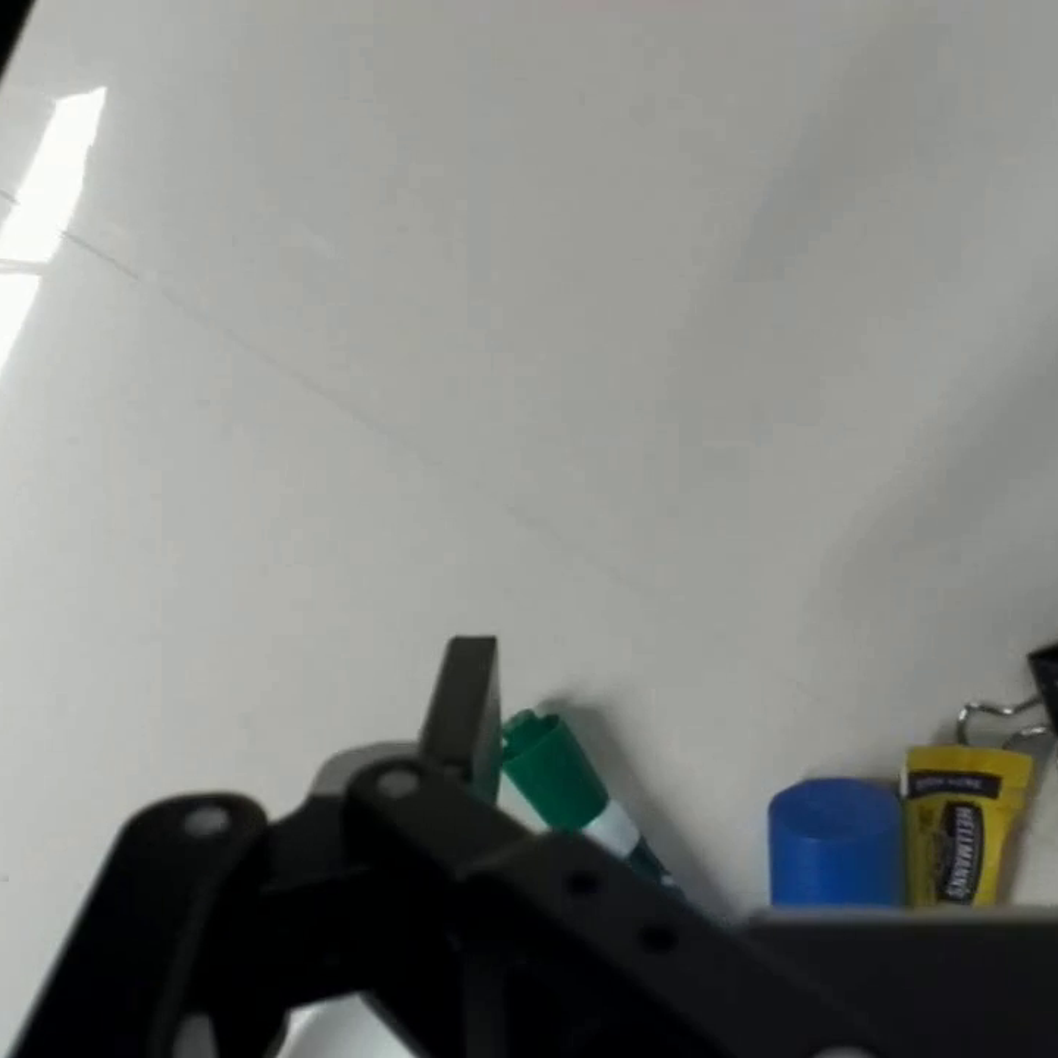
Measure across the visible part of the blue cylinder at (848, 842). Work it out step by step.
Actual size ≈ 2.8 cm
Endpoints: (769, 844), (901, 842)
Size in the image = sqrt((901 - 769)^2 + (844 - 842)^2) = 132 px
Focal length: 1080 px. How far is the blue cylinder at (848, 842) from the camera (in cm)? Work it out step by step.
Depth = focal length * actual size / size in the image = 1080 * 2.8 / 132 = 22.9 cm
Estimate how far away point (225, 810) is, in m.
0.107
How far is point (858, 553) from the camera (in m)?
0.236
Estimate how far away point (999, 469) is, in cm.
22.8
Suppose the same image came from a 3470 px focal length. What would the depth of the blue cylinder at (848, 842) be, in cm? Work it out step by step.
Depth = focal length * actual size / size in the image = 3470 * 2.8 / 132 = 73.6 cm
